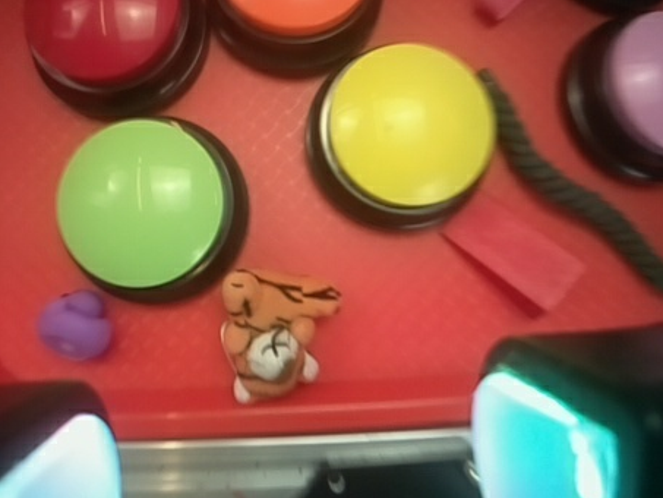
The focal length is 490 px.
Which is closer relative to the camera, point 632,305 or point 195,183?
point 195,183

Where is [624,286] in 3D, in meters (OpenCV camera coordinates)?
(0.146, 0.019, 0.241)

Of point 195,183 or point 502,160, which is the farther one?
point 502,160

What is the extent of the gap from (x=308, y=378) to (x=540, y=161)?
0.490ft

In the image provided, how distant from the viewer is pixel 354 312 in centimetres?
22.6

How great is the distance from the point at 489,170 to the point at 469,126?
0.133 feet

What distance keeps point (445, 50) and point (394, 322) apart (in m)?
0.139

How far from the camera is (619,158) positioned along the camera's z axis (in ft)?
0.770

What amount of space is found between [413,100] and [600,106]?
0.096 meters

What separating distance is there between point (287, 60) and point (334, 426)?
16.9 centimetres

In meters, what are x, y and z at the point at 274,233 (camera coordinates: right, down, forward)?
(-0.026, -0.007, 0.224)

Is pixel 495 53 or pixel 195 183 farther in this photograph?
pixel 495 53

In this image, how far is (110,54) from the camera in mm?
204

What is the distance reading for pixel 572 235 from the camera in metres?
0.240

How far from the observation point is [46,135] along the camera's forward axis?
8.87 inches

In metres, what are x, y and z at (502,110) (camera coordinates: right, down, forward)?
(0.083, -0.067, 0.235)

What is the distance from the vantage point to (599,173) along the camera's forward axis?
0.246m

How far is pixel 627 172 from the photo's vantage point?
23.7cm

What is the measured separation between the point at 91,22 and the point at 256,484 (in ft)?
0.712

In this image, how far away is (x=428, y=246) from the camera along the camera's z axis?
0.231 m

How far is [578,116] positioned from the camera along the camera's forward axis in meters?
0.238
